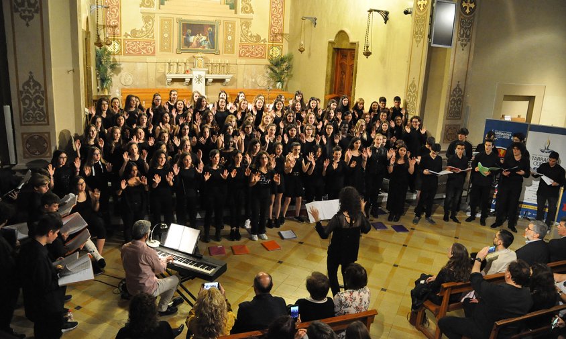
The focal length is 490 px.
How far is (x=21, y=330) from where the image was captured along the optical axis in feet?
17.2

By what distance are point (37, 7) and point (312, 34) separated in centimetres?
1033

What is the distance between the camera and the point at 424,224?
8883mm

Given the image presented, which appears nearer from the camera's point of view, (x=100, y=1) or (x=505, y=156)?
(x=505, y=156)

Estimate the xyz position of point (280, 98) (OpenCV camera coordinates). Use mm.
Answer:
(-50, -1515, 10438)

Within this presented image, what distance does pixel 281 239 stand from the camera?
7.89 meters

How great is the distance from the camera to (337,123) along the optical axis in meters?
10.2

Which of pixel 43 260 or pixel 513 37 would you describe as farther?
pixel 513 37

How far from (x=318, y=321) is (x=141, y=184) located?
13.7 feet

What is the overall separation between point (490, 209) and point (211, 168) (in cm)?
575

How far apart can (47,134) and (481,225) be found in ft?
26.0

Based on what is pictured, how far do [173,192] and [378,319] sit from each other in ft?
11.9

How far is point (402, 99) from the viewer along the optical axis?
39.0 feet

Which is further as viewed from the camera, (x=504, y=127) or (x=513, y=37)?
(x=513, y=37)

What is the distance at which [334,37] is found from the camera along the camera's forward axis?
15.2m

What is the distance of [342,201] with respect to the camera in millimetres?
5543

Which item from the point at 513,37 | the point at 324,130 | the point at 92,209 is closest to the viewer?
the point at 92,209

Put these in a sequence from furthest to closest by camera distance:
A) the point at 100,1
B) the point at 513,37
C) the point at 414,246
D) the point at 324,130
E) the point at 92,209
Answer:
the point at 100,1 > the point at 513,37 > the point at 324,130 > the point at 414,246 > the point at 92,209

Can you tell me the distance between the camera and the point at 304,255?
738cm

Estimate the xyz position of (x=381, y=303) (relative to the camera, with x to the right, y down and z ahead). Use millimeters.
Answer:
(1248, 1684, 6180)

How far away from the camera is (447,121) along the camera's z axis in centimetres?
1113

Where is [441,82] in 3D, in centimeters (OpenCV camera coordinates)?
(357, -195, 1103)

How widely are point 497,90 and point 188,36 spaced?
35.4ft
